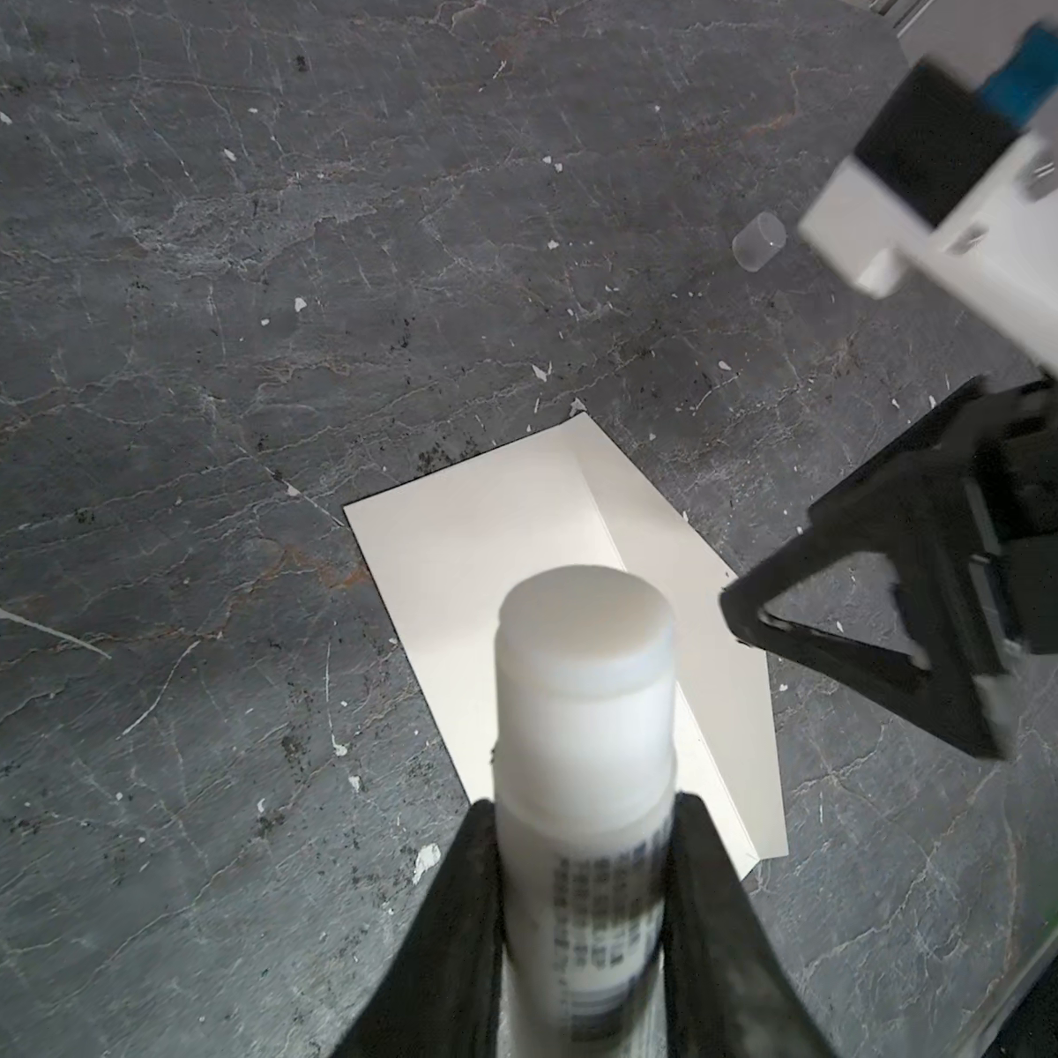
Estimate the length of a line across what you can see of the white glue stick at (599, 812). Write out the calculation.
Actual size: about 2.3 cm
Edge pixels: (495, 812), (671, 812)
Size in pixels = 671 - 495 = 176 px
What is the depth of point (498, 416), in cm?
28.3
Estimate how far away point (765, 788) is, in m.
0.298
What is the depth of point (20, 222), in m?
0.215
